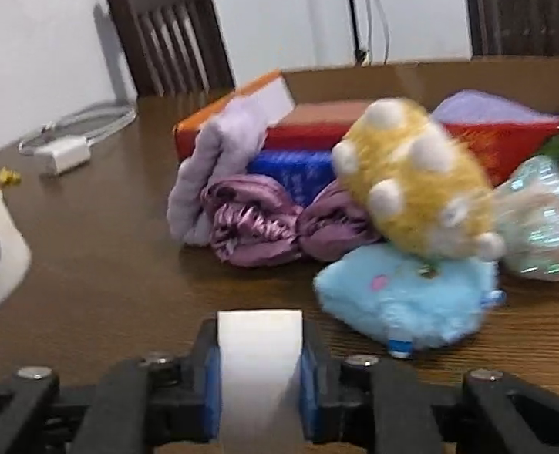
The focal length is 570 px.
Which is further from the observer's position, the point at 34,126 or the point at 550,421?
the point at 34,126

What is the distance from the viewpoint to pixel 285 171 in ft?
1.224

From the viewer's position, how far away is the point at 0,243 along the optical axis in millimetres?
187

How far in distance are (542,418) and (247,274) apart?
281 millimetres

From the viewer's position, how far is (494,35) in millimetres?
1283

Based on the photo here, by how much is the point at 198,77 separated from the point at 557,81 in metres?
0.892

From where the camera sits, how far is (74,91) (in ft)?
3.183

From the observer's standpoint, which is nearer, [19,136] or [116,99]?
[19,136]

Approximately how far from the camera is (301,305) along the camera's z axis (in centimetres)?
31.3

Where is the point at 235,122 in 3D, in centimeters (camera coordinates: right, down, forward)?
(-2.7, -6.6, 35.5)

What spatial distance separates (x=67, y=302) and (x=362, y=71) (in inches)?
15.01

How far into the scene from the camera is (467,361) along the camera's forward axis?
248 millimetres

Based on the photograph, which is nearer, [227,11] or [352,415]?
[352,415]

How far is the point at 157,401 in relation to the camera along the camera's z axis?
93mm

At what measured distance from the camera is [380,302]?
253 mm

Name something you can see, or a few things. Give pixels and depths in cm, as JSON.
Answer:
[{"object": "open red cardboard box", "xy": [520, 137], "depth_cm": 33.5}, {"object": "light-blue plush", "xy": [405, 291], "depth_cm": 25.0}]

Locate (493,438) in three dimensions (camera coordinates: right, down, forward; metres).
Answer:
(0.030, 0.030, 0.073)

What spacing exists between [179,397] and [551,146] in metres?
0.313
